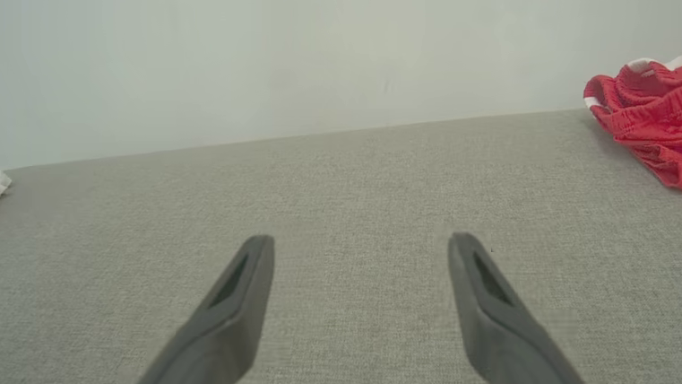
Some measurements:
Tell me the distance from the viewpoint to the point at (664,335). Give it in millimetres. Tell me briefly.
Somewhere near 170 mm.
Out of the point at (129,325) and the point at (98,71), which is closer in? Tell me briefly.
The point at (129,325) sits closer.
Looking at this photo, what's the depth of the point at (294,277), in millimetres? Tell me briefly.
Maybe 248 mm.
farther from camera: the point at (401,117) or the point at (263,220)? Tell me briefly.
The point at (401,117) is further.
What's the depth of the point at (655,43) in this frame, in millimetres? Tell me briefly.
It's about 488 mm away.
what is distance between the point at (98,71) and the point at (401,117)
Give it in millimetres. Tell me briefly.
~440 mm
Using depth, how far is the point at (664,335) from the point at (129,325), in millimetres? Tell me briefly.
The distance is about 268 mm.
